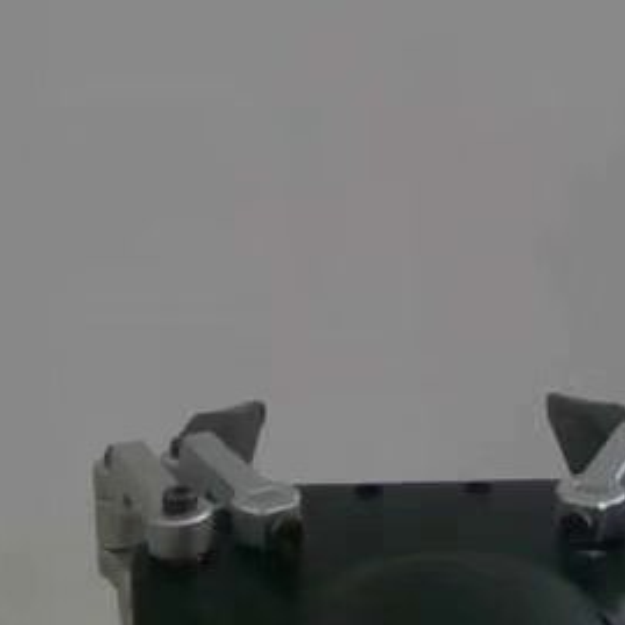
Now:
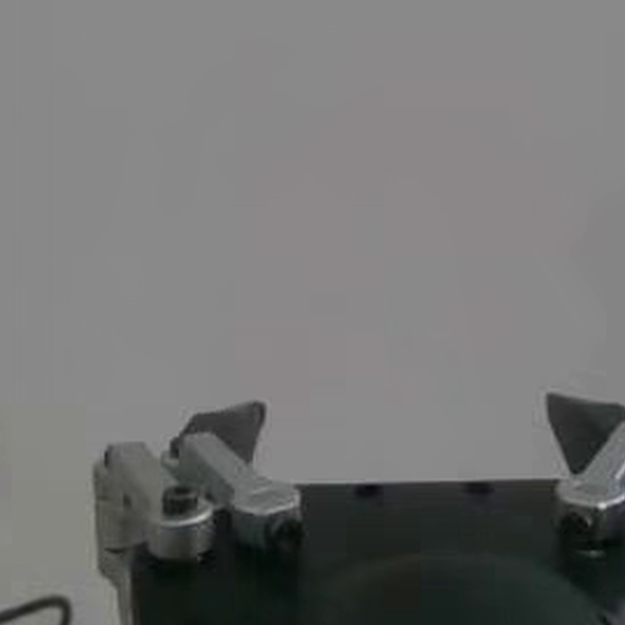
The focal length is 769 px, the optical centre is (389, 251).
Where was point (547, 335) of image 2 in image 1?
[511, 352]
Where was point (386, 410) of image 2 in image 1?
[351, 442]
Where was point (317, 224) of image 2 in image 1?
[265, 254]
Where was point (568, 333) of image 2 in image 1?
[532, 348]
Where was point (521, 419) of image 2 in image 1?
[491, 441]
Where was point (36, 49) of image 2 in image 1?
out of view
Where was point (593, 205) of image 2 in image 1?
[549, 215]
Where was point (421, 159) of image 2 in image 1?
[369, 179]
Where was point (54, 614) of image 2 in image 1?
out of view
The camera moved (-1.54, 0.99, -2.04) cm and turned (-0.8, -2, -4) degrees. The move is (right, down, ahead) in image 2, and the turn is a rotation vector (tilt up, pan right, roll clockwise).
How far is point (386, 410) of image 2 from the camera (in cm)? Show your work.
In image 1: (351, 442)
Lens distortion: small
Corrected for the turn = (351, 442) rotated by (0.8, 2, 4) degrees = (365, 428)
Parallax in x = 365 - 386 = -21 px
Pixels from centre = 365 - 389 = -24 px
Depth = (focal length · move right - pixels from centre · move ahead) / parallax = (769 · (-1.54) - (-24) · (-2.04)) / (-21) = (-1184.26 - 48.96) / (-21) = -1233.22 / (-21) = 58.7 cm
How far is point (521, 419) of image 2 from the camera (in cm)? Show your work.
In image 1: (491, 441)
Lens distortion: small
Corrected for the turn = (491, 441) rotated by (0.8, 2, 4) degrees = (505, 438)
Parallax in y = 438 - 419 = 19 px
Pixels from centre = 438 - 251 = 187 px
Depth = (focal length · move down - pixels from centre · move ahead) / parallax = (769 · 0.99 - 187 · (-2.04)) / 19 = (761.31 - (-381.48)) / 19 = 1142.79 / 19 = 60.1 cm
